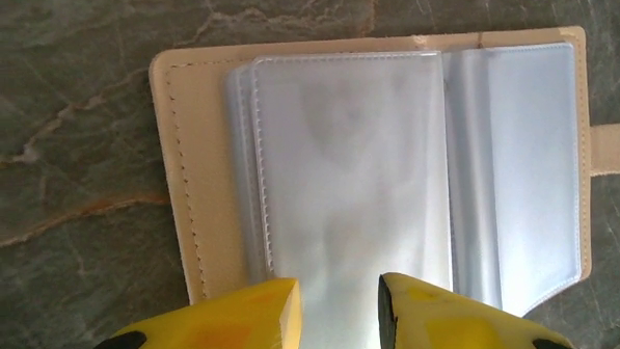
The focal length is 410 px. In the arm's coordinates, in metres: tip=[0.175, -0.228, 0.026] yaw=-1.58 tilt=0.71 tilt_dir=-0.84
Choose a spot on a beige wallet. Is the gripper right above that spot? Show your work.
Beige wallet: at (188, 77)
Going straight down, the gripper lands at: (310, 283)
Error right in the picture ~ -0.027 m
Error up in the picture ~ 0.051 m
Picture right, in the arm's axes = (cos(yaw), sin(yaw)) = (cos(-1.58), sin(-1.58)) = (-0.009, -1.000)
Picture up, in the arm's axes = (-sin(yaw), cos(yaw)) = (1.000, -0.009)
Move = error right * picture right + error up * picture up = -0.027 * (-0.009, -1.000) + 0.051 * (1.000, -0.009) = (0.051, 0.027) m
Goal = tip + move = (0.175, -0.228) + (0.051, 0.027) = (0.226, -0.201) m
Distance to move = sqrt(0.051**2 + 0.027**2) = 0.058 m
Lined up (within 0.02 m)? 0.058 >= 0.02, so no
